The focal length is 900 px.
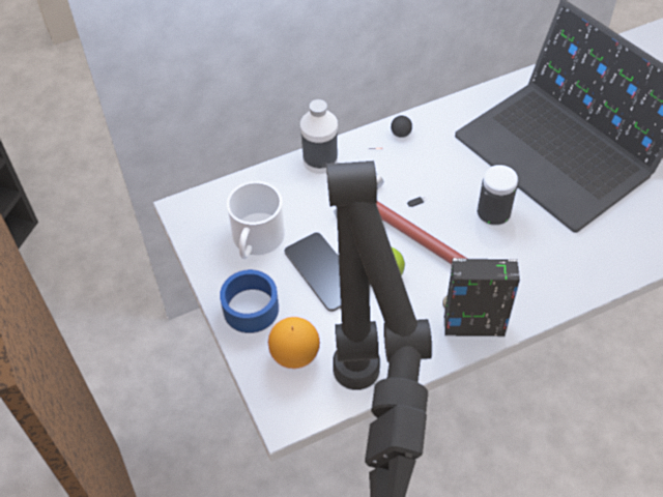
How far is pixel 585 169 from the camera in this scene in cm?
162.4

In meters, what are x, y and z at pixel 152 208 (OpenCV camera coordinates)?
(-0.416, -0.093, 2.085)

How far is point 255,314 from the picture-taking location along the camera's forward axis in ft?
4.631

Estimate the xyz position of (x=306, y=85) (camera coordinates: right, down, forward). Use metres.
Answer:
(-0.057, -0.365, 2.005)

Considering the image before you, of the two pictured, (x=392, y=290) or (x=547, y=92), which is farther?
(x=547, y=92)

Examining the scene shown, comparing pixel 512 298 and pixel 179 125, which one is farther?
pixel 179 125

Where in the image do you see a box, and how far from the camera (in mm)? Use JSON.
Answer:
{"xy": [481, 296], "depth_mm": 1341}

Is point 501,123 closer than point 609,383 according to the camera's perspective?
Yes

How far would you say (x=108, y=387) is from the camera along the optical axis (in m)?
2.331

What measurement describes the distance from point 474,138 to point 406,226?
0.256m

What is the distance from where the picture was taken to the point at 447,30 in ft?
6.810

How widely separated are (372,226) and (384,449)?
287 mm

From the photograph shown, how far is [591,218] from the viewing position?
1.557m

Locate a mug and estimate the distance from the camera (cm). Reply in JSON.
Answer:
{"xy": [256, 209], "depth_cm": 158.0}

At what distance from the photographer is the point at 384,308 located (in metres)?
1.211

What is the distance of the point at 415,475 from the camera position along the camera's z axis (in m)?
2.174

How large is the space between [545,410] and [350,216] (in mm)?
1306

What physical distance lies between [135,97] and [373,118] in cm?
62.9

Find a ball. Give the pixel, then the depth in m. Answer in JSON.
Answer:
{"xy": [401, 126], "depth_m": 1.662}

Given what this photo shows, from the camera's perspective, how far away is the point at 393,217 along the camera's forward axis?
1551mm
